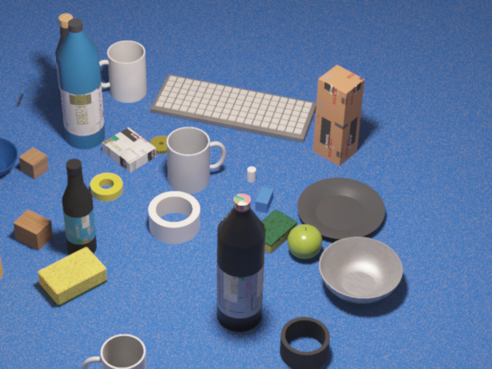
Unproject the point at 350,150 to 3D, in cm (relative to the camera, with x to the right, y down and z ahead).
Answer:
(22.9, -7.5, 278.8)

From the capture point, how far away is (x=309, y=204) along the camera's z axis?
2678 mm

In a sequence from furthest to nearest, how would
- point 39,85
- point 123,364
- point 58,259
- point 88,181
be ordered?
point 39,85 > point 88,181 > point 58,259 > point 123,364

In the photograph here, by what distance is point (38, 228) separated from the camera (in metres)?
2.561

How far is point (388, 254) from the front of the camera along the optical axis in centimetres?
253.8

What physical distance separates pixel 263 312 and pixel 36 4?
114.7 centimetres

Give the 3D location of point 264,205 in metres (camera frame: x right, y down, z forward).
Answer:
(0.039, 0.044, 2.659)

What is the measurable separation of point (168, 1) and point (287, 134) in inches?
23.18

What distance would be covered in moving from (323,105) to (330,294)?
430mm

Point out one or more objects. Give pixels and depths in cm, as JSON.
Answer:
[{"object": "cube", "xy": [34, 163], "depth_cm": 270.7}, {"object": "box", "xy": [129, 149], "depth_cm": 276.6}]

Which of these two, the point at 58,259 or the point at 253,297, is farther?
the point at 58,259

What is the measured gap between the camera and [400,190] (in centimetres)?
273.1

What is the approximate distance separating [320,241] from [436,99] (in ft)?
1.921

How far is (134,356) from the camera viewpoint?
2.322 metres

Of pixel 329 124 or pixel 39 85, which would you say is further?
pixel 39 85

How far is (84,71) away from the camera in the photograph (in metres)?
2.658

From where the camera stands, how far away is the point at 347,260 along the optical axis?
2.560m

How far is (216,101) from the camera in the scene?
9.533 ft
